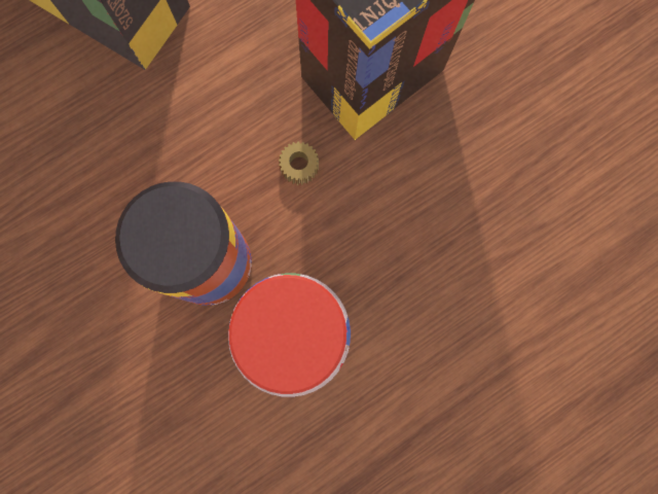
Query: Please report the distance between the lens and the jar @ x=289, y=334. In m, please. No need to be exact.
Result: 0.36 metres.
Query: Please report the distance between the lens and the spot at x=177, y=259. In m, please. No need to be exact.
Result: 0.34 metres.
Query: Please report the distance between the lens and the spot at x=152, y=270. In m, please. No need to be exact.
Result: 0.34 metres.
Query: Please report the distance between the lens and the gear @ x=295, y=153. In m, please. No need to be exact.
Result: 0.47 metres.
